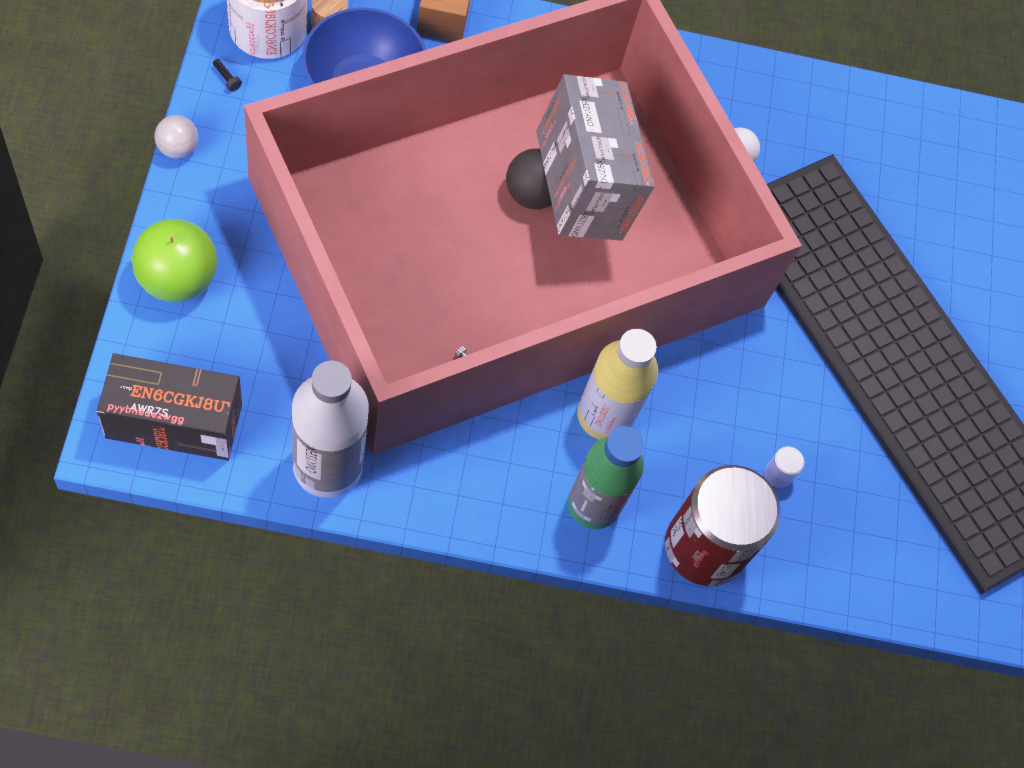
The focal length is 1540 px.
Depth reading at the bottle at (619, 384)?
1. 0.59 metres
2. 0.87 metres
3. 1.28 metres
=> 3
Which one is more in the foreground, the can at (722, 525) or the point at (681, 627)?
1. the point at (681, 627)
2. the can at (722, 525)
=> 2
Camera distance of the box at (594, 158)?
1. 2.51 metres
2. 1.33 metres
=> 2
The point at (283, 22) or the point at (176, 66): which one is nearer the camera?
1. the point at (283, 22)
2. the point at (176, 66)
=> 1
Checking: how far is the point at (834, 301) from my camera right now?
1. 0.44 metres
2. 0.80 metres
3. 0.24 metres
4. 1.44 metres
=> 4
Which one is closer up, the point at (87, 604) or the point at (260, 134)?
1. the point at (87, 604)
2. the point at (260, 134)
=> 2
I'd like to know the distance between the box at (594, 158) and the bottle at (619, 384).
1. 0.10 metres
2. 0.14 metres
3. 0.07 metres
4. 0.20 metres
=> 4
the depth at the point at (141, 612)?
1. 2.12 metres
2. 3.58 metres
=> 1
